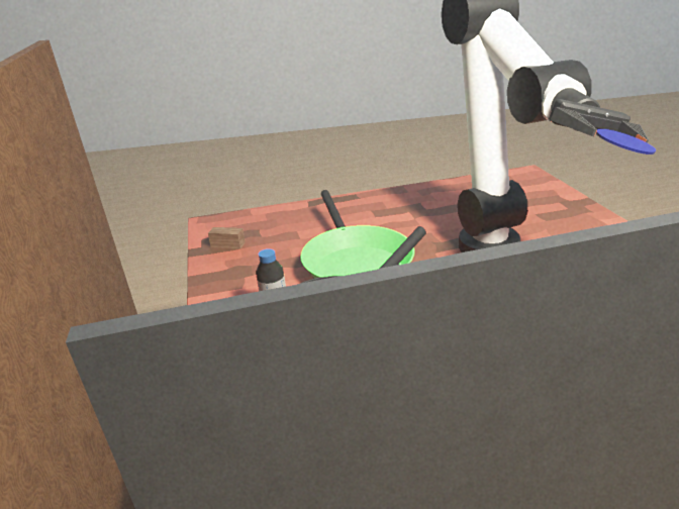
Q1. How much farther from the camera is the pan at (350, 246) than the coaster at (625, 141)? Roughly is fine.
A1. 19 in

Q2. What's the distance between the block at (226, 237) and the pan at (350, 246)? Roughly is fine.
A2. 11 in

Q3. What depth would a depth sensor at the camera report for the surface at (509, 238)? Roughly is fine.
A3. 45 in

Q4. Tell me which of the block at (226, 237) and the surface at (475, 328) sits nearer to the lens.
A4. the surface at (475, 328)

Q5. Tell me the distance from the viewpoint to the surface at (44, 344). Roughly is fine.
A5. 34 in

Q6. Compare the depth of the surface at (137, 504) and the surface at (88, 189). Which is farther?
A6. the surface at (88, 189)

